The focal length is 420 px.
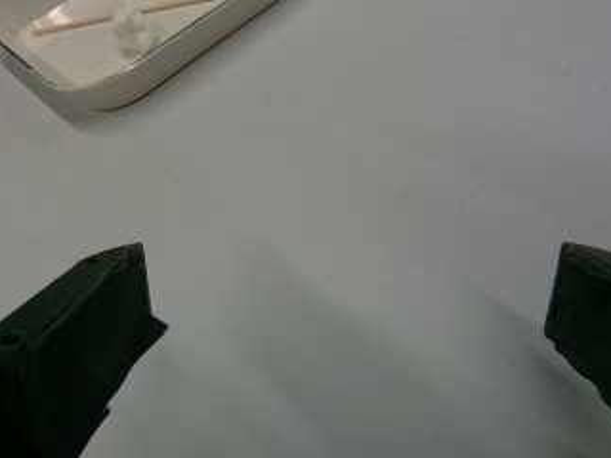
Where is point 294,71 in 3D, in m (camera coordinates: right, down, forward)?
(-0.005, -0.071, 0.186)

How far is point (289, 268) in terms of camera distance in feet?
0.42

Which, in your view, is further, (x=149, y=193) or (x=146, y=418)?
(x=149, y=193)

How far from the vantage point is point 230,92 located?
18.6 centimetres

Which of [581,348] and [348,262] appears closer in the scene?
[581,348]

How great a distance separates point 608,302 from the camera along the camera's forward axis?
7.0 cm

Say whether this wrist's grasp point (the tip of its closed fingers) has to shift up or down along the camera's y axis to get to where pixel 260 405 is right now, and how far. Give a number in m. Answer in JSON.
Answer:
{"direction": "down", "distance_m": 0.039}

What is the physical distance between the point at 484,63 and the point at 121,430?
0.18 meters

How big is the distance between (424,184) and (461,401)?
6.8 centimetres

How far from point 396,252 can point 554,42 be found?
116mm

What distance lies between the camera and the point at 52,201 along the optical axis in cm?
16.8

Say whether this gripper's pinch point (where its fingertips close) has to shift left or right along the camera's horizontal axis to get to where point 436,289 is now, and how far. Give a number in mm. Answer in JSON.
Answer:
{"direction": "right", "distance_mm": 27}

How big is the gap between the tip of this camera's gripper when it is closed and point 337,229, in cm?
2.2

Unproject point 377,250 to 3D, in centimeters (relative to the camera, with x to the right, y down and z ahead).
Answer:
(2.2, 0.7, 12.6)

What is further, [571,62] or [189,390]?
[571,62]

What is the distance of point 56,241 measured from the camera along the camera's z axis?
155 millimetres

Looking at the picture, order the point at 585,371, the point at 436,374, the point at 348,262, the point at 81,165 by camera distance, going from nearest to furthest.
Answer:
1. the point at 585,371
2. the point at 436,374
3. the point at 348,262
4. the point at 81,165

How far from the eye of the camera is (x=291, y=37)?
0.20m

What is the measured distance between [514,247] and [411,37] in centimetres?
11.3

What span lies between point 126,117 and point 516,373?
183 millimetres

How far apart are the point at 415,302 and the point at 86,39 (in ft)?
0.78

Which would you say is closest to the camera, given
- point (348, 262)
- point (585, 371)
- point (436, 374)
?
point (585, 371)

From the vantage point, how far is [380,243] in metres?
0.13

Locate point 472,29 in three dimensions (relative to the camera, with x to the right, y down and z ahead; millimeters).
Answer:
(73, -87, 179)

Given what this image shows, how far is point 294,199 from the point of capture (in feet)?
0.47

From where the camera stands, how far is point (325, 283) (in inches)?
4.87

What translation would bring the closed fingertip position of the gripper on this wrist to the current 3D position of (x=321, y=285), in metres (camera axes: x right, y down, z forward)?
(-0.005, 0.010, 0.011)
